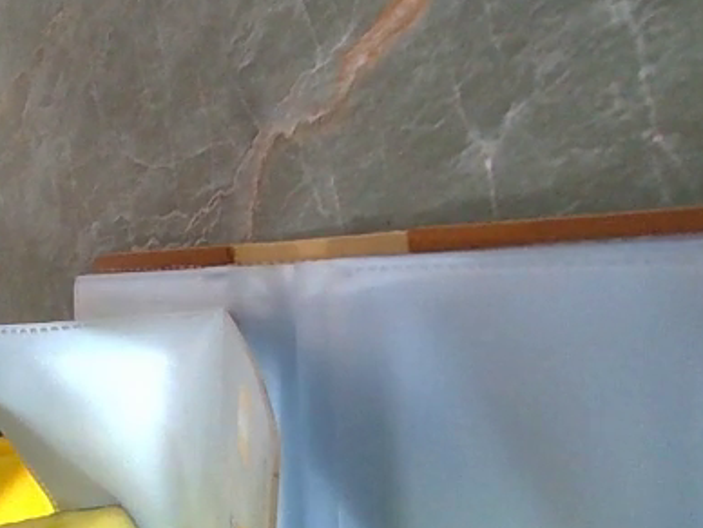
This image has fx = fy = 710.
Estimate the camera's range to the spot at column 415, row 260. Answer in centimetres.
9.4 centimeters
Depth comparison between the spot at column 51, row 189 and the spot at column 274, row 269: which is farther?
the spot at column 51, row 189
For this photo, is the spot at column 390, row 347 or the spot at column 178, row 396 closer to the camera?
the spot at column 390, row 347
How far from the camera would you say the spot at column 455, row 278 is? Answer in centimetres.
8.9 centimeters
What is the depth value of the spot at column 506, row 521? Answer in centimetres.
8.4 centimeters
